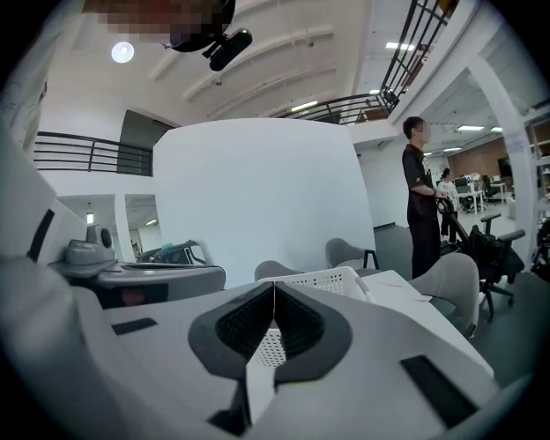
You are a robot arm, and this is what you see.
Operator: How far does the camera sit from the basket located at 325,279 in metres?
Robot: Depth: 0.46 m.
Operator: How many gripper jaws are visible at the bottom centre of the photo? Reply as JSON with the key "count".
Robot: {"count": 2}
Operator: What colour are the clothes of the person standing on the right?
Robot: Black or very dark
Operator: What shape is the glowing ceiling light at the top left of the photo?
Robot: The light looks round.
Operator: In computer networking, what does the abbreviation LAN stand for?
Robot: Local area network
